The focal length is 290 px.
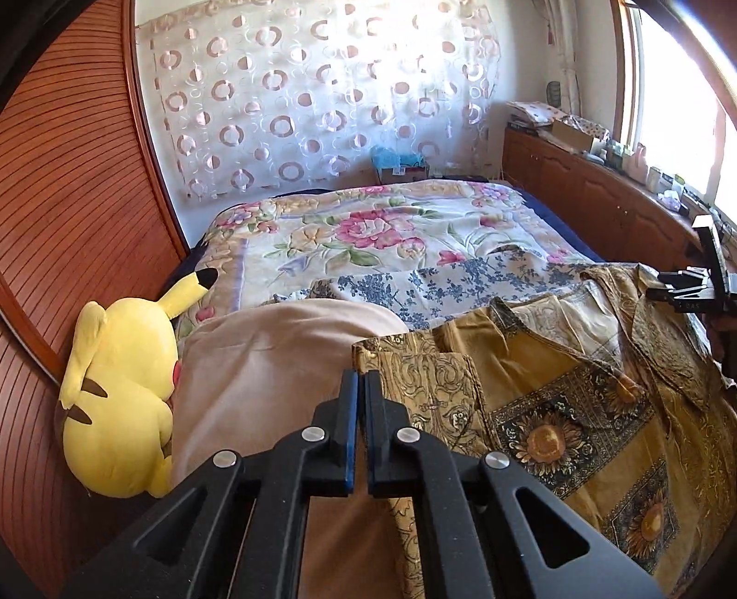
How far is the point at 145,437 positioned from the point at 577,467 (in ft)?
1.635

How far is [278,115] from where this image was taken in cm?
130.8

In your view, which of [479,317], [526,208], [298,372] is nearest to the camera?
[298,372]

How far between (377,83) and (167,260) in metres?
1.424

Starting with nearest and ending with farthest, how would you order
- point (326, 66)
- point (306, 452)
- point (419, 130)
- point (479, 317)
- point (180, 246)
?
point (306, 452)
point (479, 317)
point (180, 246)
point (326, 66)
point (419, 130)

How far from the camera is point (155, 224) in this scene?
66.8cm

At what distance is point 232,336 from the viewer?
0.179 meters

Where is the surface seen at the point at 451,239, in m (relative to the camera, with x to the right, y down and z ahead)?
(0.246, -0.179, 0.815)

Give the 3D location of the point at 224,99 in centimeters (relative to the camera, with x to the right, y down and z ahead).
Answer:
(-78.7, -112.5, 114.8)

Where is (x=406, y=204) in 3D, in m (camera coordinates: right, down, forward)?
(0.140, -0.353, 1.009)

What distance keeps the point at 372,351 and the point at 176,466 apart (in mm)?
144

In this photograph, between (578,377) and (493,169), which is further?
(493,169)

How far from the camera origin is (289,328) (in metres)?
0.175

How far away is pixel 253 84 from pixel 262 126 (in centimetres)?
27.6

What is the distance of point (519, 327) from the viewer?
0.215 metres

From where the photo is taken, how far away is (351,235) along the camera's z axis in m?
0.847

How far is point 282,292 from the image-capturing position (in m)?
0.648

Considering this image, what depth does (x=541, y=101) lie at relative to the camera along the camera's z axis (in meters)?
1.401

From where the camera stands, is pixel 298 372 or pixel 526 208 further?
pixel 526 208

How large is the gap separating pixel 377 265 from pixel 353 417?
2.094 feet

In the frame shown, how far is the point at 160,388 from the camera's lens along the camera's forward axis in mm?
358

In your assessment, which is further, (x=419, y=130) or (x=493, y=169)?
(x=493, y=169)

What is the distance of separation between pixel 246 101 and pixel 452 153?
4.251 ft
